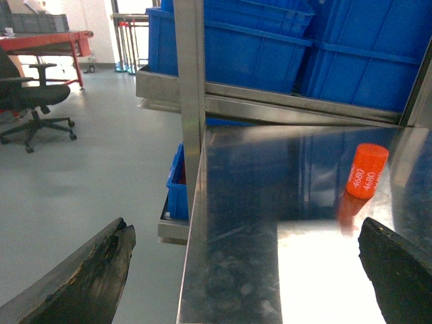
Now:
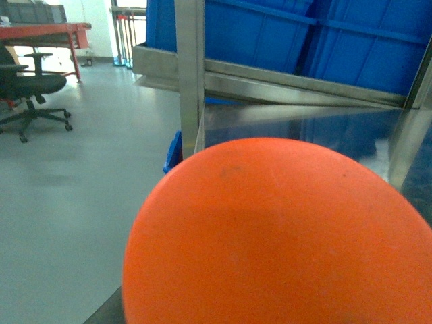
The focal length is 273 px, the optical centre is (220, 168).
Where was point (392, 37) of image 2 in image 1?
[386, 58]
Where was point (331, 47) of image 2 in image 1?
[327, 68]
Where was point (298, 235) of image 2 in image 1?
out of view
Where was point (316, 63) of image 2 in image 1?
[313, 83]
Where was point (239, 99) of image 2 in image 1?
[239, 119]
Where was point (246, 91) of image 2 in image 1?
[245, 112]
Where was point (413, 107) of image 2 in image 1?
[408, 125]
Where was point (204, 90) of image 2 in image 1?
[205, 113]
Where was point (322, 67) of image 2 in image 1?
[319, 86]
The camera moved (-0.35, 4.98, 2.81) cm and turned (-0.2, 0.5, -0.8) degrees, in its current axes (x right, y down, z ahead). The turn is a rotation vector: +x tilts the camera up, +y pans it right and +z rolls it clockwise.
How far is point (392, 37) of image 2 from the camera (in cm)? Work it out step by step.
In image 1: (386, 58)
Lens distortion: small
Without the rotation = (386, 58) rotated by (0.2, -0.5, 0.8) degrees = (384, 60)
Disparity in y = 60 - 37 = 23 px
Pixels from centre = 60 - 168 = -108 px
Depth = (focal length · move down - pixels from centre · move ahead) / disparity = (273 · 4.98 - (-108) · 2.81) / 23 = (1359.54 - (-303.48)) / 23 = 1663.02 / 23 = 72.3 cm
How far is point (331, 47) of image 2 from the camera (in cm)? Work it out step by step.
In image 1: (327, 68)
Lens distortion: small
Without the rotation = (327, 68) rotated by (0.2, -0.5, 0.8) degrees = (326, 69)
Disparity in y = 69 - 47 = 22 px
Pixels from centre = 69 - 168 = -99 px
Depth = (focal length · move down - pixels from centre · move ahead) / disparity = (273 · 4.98 - (-99) · 2.81) / 22 = (1359.54 - (-278.19)) / 22 = 1637.73 / 22 = 74.4 cm
